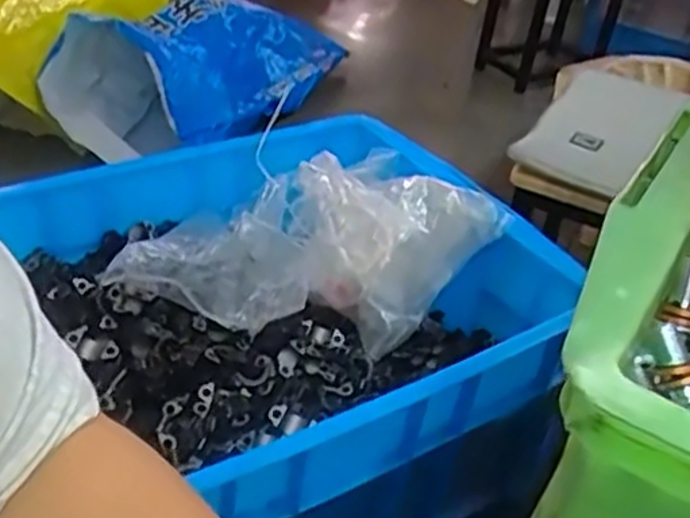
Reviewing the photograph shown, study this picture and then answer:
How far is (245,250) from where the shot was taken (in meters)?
0.743

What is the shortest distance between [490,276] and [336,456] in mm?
306

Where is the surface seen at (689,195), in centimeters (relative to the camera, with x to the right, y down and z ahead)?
(12.0, -2.2, 29.9)

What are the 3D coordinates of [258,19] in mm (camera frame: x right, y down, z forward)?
(-237, -655, 2307)

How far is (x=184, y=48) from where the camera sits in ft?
6.328

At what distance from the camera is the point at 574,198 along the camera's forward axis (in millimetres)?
1062

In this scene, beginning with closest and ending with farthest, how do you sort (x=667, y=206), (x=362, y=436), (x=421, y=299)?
(x=667, y=206) < (x=362, y=436) < (x=421, y=299)

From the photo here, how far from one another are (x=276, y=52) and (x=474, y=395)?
1815mm

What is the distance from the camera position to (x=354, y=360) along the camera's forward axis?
76.7cm

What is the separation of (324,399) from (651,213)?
0.458m

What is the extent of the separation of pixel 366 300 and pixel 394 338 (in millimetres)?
44

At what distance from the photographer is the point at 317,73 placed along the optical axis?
2.514 m

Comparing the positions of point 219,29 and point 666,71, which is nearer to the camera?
point 666,71

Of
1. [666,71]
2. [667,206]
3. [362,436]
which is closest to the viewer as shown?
[667,206]

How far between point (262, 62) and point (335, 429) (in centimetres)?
185.2

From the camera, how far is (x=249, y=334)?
2.408ft

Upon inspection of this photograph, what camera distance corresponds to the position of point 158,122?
6.170 ft

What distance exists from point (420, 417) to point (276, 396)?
135 millimetres

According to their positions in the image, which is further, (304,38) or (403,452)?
(304,38)

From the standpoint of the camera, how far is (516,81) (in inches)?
109.38

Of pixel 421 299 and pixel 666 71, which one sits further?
pixel 666 71

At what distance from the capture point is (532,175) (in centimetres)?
108.8

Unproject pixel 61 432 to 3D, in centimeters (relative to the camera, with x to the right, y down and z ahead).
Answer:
(-10.7, 6.5, 31.6)
